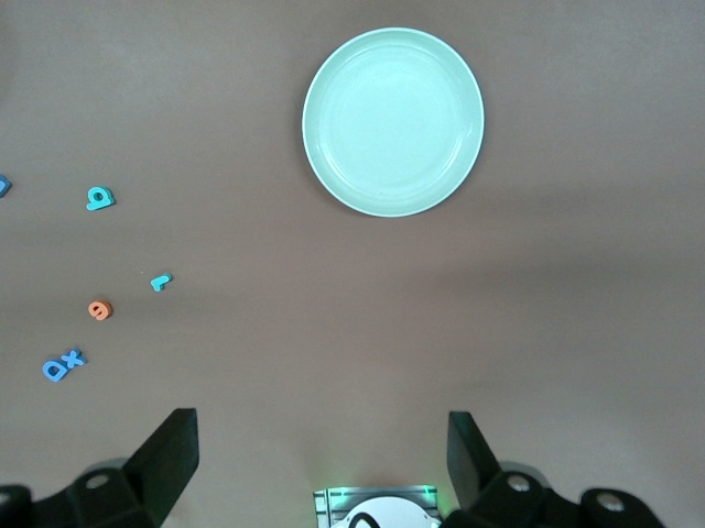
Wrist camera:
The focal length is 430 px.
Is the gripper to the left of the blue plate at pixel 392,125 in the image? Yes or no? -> yes
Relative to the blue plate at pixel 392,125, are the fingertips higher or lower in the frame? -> lower
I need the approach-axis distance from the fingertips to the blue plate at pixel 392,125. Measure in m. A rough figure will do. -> 0.34
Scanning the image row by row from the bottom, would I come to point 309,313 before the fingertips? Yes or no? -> no
